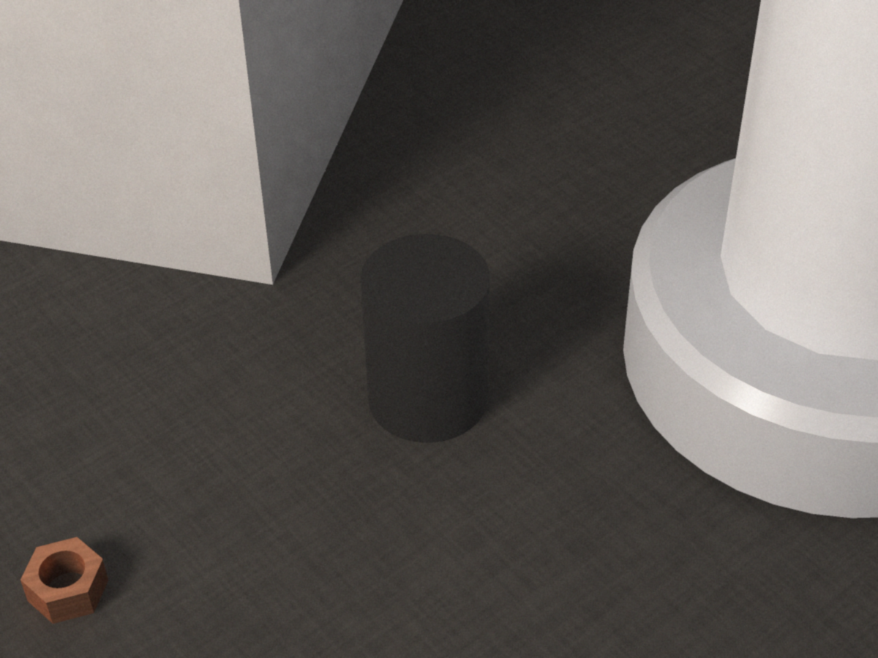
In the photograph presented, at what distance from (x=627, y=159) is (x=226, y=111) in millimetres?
133

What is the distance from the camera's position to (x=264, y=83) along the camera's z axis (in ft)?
1.29

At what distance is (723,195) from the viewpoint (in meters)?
0.40

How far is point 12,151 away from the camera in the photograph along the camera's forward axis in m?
0.42

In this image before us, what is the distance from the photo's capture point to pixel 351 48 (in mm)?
472

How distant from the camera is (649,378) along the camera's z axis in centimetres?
38.1

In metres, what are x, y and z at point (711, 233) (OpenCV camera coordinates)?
(0.068, -0.024, 0.391)

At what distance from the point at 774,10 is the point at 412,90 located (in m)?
0.19

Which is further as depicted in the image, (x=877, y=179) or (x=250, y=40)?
(x=250, y=40)

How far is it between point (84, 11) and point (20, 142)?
52mm

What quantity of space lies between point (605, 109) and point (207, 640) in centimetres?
21.8

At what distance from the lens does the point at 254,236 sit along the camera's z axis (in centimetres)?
41.9

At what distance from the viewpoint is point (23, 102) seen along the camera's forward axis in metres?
0.41

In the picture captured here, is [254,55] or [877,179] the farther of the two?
[254,55]

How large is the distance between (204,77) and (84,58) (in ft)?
0.10

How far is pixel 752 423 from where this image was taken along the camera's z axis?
1.166ft

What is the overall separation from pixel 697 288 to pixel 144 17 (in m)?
0.15

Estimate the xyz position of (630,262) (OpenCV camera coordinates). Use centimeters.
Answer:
(5.3, -1.9, 43.5)

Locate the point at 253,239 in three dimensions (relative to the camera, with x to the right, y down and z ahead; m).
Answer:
(-0.050, -0.024, 0.420)

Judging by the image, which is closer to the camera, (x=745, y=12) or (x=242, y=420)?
(x=242, y=420)

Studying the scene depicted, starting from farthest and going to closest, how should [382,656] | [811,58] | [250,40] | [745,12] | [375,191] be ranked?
[745,12], [375,191], [250,40], [382,656], [811,58]

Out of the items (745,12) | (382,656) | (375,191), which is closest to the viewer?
(382,656)

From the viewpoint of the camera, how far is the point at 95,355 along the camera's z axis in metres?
0.41
